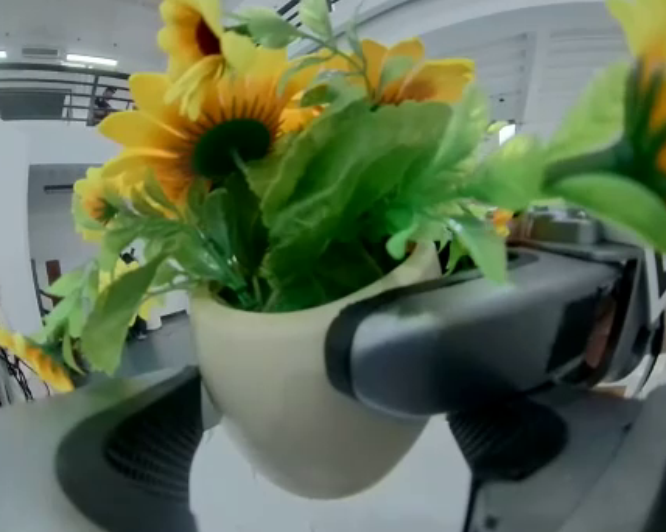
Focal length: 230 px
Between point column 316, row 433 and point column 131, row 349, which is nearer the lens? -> It looks like point column 316, row 433 is nearer.
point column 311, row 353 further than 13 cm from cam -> no
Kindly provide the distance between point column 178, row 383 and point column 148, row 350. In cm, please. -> Around 411.9 cm, point to point.
